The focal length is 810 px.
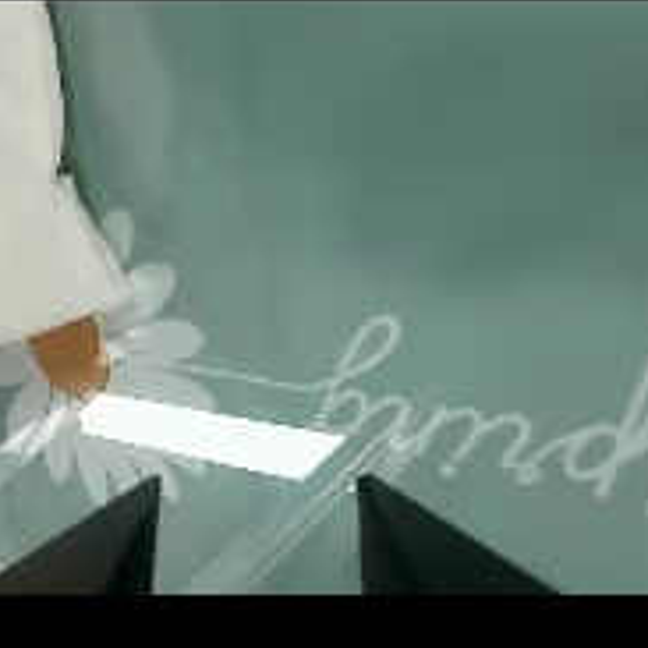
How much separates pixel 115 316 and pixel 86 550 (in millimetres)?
147

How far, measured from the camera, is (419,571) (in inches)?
5.88

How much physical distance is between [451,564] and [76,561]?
0.216ft

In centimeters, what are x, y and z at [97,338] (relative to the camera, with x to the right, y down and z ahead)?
(-8.0, 0.5, 28.1)

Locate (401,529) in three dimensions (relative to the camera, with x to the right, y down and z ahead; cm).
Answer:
(1.5, 4.1, 16.1)

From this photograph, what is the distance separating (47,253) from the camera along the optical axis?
0.267 m

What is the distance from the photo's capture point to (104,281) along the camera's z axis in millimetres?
269

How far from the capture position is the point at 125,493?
17.5 cm

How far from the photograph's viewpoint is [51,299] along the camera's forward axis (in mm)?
271

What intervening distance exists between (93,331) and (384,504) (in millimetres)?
145

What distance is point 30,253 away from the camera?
0.874ft

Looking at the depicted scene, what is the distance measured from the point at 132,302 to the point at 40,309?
3.3 cm

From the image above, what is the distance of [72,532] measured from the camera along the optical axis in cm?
15.2

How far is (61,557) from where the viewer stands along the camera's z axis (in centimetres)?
13.9

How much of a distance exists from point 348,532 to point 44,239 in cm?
13.8

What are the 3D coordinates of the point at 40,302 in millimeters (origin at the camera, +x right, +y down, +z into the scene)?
(-97, -7, 272)

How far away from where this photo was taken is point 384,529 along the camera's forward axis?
6.72 inches
